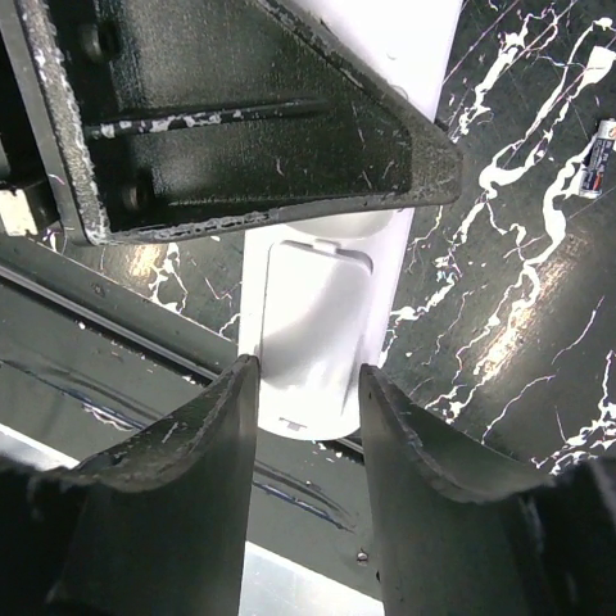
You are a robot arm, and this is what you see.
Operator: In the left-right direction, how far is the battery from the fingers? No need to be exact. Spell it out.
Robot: Right: sixteen centimetres
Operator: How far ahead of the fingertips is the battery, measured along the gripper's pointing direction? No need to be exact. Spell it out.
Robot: Sixteen centimetres
